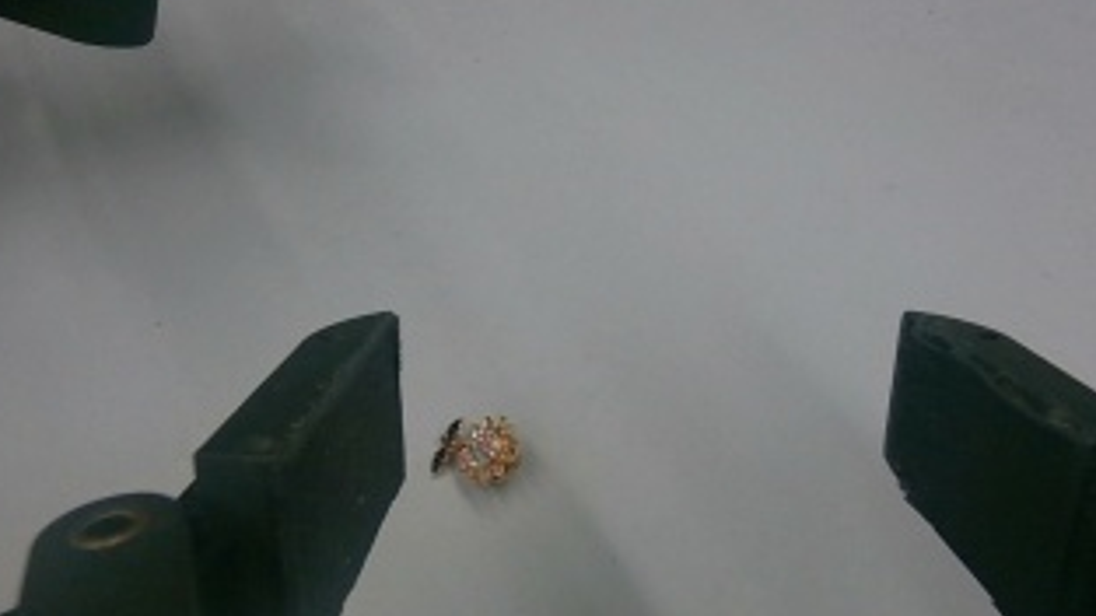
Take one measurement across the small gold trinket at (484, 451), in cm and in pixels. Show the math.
Actual size ~ 1.8 cm
Opposite edges: (439, 451), (519, 451)
Size in pixels = 519 - 439 = 80 px
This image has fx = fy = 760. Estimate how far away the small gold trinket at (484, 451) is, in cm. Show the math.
Depth = focal length * actual size / size in pixels = 760 * 1.8 / 80 = 17.1 cm
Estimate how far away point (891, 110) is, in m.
0.237
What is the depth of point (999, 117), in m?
0.234
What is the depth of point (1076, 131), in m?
0.230
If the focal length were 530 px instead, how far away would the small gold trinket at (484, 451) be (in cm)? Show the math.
Depth = focal length * actual size / size in pixels = 530 * 1.8 / 80 = 11.9 cm
